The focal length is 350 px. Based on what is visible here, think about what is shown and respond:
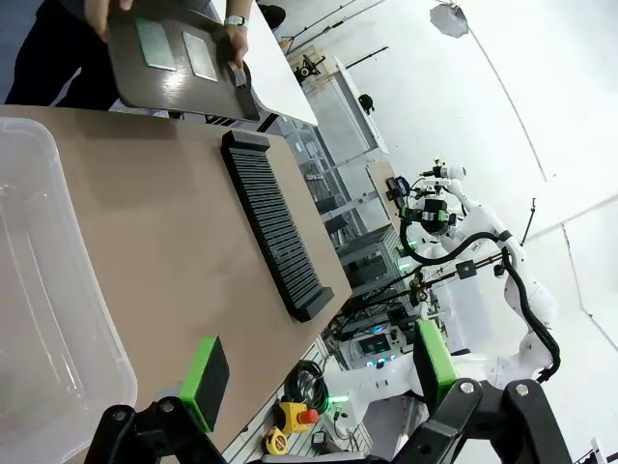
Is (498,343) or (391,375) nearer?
(391,375)

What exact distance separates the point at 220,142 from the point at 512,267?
0.851 meters

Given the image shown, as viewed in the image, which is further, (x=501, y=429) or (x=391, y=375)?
(x=391, y=375)

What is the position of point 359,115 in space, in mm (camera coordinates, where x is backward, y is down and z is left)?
(-3339, -1215, -506)

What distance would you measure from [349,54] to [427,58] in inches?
39.94

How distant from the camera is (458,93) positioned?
3.772m

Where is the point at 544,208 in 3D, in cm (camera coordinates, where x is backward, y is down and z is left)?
(-366.2, -35.7, -291.9)

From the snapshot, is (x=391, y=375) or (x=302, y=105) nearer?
(x=391, y=375)

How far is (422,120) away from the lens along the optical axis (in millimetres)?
4003

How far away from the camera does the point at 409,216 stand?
35.60 inches

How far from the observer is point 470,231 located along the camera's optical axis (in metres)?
0.929

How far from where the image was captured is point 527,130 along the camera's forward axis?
3.552m

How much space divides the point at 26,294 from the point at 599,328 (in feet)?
15.813

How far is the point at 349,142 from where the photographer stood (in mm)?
4190

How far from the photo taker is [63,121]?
0.428m

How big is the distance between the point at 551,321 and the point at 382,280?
1.804m

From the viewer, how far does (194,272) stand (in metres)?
0.588

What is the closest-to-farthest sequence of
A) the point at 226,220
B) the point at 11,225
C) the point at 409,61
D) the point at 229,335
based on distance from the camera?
the point at 11,225
the point at 229,335
the point at 226,220
the point at 409,61

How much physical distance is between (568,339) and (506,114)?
2.857 meters

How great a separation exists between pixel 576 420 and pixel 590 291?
83.92 inches

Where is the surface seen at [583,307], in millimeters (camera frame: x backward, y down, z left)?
(-3617, 953, -3699)

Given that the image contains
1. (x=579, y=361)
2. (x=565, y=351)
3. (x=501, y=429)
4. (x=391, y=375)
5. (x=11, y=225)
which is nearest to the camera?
(x=501, y=429)

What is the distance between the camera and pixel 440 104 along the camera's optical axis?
12.728 feet
